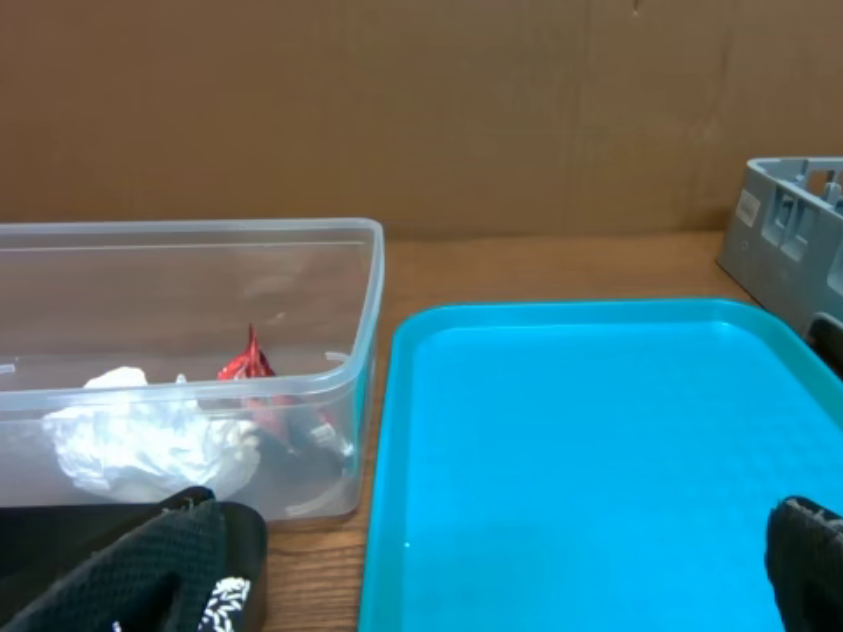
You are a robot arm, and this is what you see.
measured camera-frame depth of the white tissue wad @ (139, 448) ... 24 cm.
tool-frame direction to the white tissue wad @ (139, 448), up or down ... Down.
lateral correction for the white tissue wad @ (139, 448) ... Left.
